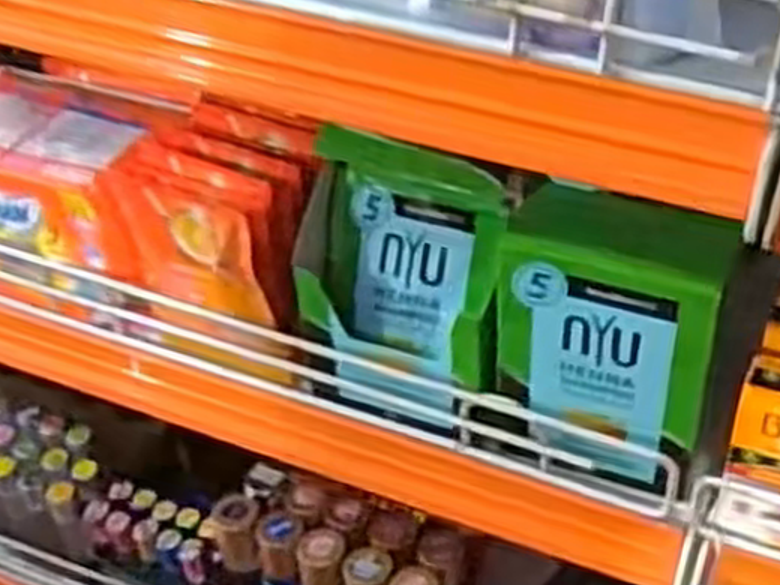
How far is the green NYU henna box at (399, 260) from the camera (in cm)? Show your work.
Opposite edges: (399, 143), (401, 422)
Real size ≈ 12.8 cm
Apparent size = √((401 − 399)² + (422 − 143)²) = 279 px
Focal length ≈ 1100 px
Depth = focal length × real size ÷ apparent size = 1100 × 12.8 ÷ 279 = 50.5 cm
